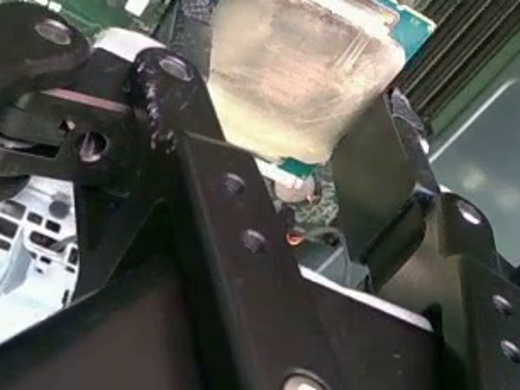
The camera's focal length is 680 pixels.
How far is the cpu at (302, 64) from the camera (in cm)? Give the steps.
True size ≈ 4.0 cm
Edge pixels: (212, 11), (368, 102)
Size in the image = √((368 − 212)² + (102 − 11)²) = 181 px
Depth = focal length × true size ÷ size in the image = 680 × 4.0 ÷ 181 = 15.0 cm
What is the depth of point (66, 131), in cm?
10.3
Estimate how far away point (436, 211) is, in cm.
11.9
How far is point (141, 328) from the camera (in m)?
0.069
